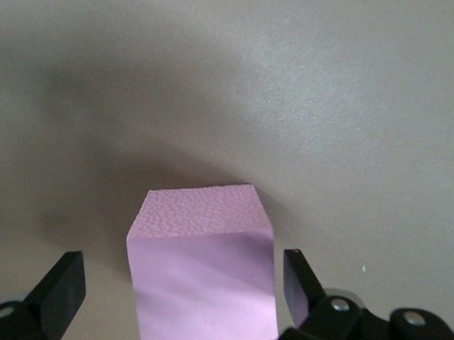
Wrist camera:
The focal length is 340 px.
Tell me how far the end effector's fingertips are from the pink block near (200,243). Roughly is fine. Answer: 4 centimeters
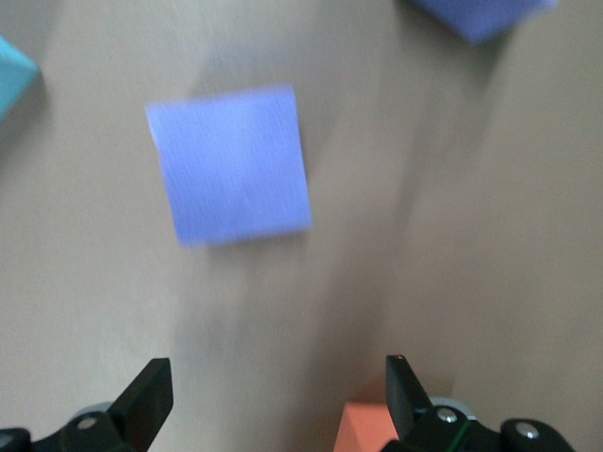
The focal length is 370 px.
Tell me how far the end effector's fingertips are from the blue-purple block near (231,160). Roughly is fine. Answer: 9 centimeters
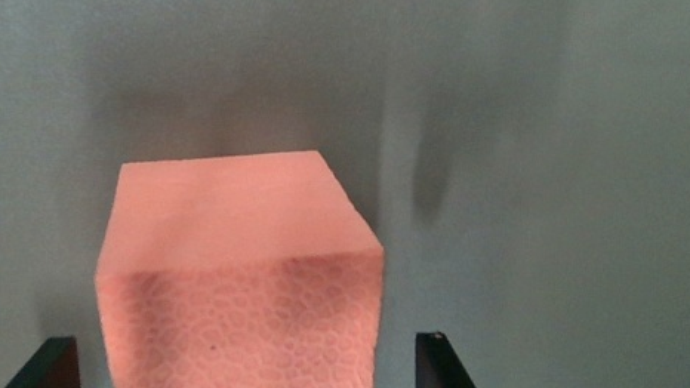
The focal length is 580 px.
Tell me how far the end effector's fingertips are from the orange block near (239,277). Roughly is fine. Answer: 6 centimeters
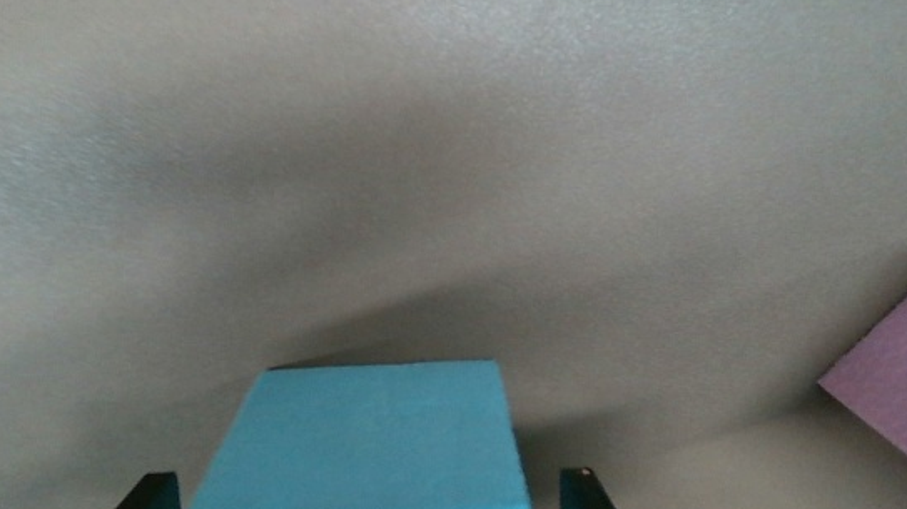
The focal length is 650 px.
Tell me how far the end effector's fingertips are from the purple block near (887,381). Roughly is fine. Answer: 12 centimeters
